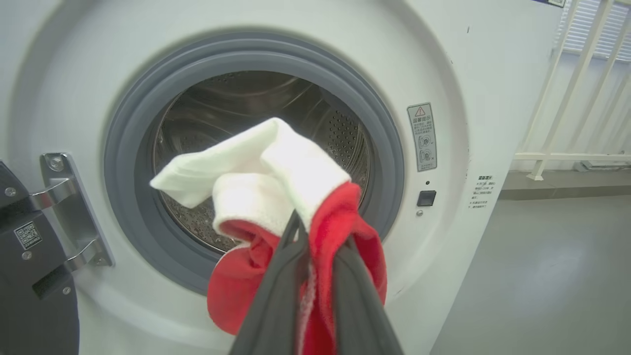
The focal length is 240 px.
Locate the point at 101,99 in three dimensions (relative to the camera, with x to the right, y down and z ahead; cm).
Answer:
(-18.5, -6.4, 20.0)

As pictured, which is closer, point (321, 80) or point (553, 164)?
point (321, 80)

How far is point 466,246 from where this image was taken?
326 mm

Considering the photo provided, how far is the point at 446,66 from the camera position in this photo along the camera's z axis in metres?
0.222

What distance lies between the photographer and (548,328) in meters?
0.605

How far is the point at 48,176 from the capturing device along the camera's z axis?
0.695ft

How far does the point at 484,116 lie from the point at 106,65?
1.170 feet

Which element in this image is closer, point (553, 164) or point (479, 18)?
point (479, 18)

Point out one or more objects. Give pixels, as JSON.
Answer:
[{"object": "black washing machine door", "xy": [29, 295]}]

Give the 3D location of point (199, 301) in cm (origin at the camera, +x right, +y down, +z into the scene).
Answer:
(-15.7, 17.3, 32.1)

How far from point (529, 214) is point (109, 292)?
5.184ft

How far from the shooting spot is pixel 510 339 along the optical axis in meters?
0.582

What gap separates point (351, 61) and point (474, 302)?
0.803 m

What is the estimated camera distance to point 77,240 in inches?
9.29

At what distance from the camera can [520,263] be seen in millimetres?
845

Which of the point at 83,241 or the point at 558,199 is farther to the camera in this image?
the point at 558,199

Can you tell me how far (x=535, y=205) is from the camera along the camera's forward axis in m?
1.241

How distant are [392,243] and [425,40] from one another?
246 millimetres
